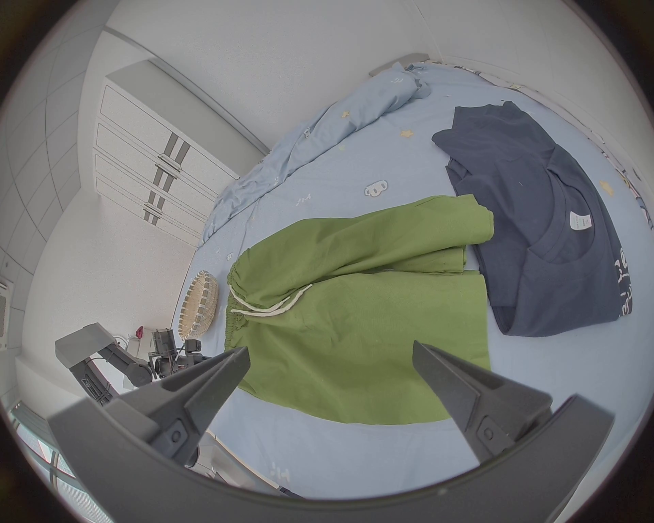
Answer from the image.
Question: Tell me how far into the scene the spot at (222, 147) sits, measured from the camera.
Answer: 44.7in.

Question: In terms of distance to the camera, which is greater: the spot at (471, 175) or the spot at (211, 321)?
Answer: The spot at (211, 321).

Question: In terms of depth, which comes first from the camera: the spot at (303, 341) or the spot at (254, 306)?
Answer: The spot at (303, 341).

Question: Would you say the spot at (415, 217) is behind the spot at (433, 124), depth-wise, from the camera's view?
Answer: Nope.

